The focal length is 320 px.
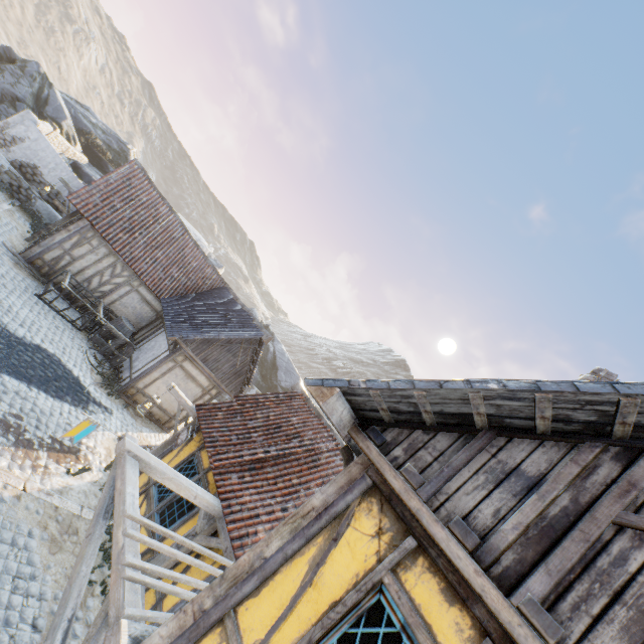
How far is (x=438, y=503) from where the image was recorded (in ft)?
9.17

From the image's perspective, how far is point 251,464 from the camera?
841cm

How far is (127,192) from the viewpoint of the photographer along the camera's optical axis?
14.9 metres

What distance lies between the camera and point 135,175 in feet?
50.7

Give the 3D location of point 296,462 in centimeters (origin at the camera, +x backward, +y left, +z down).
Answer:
(-884, 70, 386)

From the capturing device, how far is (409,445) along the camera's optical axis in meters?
3.27

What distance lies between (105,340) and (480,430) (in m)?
16.0

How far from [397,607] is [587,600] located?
4.33 ft

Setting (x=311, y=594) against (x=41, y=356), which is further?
(x=41, y=356)

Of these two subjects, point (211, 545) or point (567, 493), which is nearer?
point (567, 493)

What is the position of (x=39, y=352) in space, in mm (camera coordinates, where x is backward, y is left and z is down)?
(-10086, 8841, 961)

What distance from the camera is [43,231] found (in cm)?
1447

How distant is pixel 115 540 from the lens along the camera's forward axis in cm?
420

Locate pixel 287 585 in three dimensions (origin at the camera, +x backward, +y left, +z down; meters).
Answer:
(-3.03, 0.33, 2.48)

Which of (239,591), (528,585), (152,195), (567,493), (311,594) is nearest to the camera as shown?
(528,585)

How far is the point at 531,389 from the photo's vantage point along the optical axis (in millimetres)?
2510

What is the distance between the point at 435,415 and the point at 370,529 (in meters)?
1.26

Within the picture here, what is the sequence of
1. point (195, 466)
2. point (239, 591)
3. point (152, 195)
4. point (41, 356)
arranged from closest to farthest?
point (239, 591) < point (195, 466) < point (41, 356) < point (152, 195)

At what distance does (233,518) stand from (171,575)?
99.9 inches

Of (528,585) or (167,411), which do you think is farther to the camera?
(167,411)

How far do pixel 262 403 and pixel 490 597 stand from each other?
361 inches

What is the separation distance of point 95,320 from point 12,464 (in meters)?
7.64

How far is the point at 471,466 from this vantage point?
2.90m
